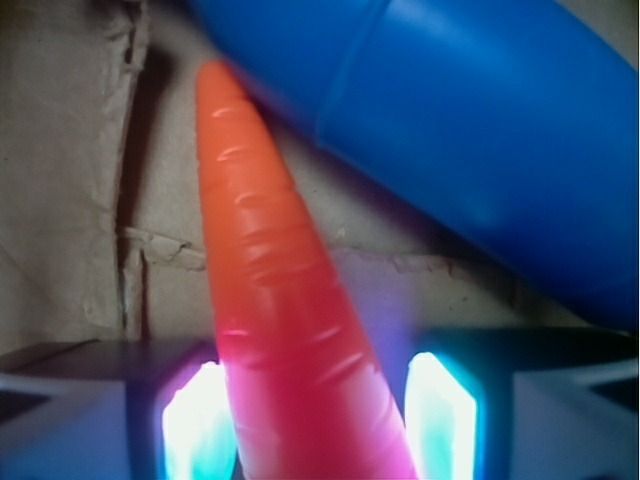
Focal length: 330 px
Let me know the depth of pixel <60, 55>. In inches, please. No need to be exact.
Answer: Around 2 in
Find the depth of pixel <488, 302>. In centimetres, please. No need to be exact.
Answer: Around 6 cm
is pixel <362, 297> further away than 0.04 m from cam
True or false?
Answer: True
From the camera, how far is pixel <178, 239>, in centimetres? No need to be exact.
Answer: Around 6 cm
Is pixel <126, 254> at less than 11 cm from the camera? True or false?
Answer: True
